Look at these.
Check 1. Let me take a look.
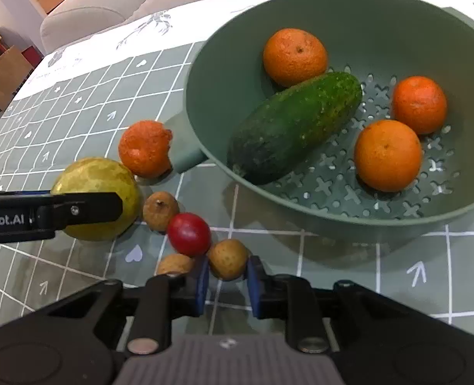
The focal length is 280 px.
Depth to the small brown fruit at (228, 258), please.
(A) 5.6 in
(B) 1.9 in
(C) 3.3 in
A
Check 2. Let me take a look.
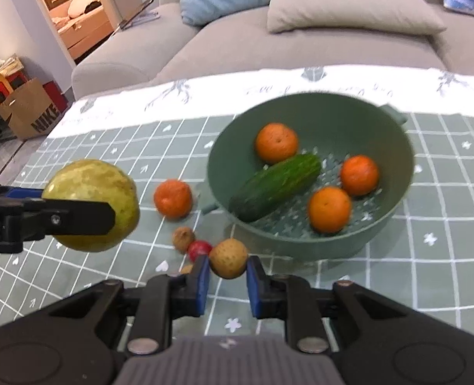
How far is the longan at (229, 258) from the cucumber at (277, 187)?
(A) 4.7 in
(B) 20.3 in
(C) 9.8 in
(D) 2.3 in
A
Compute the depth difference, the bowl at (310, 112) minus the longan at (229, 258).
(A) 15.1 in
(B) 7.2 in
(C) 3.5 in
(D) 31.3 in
B
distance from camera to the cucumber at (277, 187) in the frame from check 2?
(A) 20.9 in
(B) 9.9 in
B
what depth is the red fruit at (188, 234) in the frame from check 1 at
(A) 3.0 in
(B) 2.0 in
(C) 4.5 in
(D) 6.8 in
D
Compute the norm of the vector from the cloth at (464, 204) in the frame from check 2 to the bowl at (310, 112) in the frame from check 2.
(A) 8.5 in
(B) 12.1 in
A
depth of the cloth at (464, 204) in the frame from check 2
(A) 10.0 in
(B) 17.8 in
A
